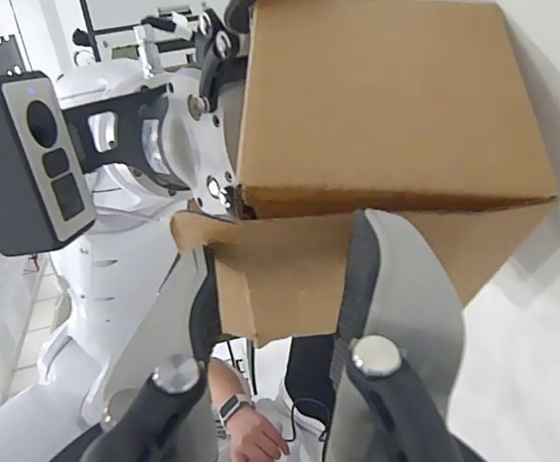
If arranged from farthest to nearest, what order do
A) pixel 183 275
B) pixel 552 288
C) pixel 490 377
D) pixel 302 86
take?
1. pixel 490 377
2. pixel 552 288
3. pixel 302 86
4. pixel 183 275

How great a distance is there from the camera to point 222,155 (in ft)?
0.690

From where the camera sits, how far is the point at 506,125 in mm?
133

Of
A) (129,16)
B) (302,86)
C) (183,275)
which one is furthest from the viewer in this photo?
(129,16)

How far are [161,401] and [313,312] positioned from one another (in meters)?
0.081

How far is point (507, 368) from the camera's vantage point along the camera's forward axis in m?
0.203

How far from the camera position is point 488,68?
14.3cm

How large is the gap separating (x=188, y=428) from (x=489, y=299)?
0.164 meters

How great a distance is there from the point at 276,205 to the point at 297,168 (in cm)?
1.1

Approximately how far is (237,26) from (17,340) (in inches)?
267.06

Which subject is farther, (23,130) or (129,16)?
(129,16)

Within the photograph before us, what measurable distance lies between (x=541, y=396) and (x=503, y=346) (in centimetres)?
2.6

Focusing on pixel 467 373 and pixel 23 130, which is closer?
pixel 23 130

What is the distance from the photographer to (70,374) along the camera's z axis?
1.616ft

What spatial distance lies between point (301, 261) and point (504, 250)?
0.063 metres

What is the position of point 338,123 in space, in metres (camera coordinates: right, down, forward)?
(0.015, -0.030, 0.132)

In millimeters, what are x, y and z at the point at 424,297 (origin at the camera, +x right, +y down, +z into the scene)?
(28, 13, 93)

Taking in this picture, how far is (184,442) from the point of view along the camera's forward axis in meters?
0.080

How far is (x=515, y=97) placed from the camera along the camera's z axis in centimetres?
13.9

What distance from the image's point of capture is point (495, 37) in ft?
0.489

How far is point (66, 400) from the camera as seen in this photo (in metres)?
0.494

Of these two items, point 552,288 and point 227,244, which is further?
point 552,288

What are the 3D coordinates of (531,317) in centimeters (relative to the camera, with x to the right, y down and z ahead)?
(9.7, 3.3, 17.8)
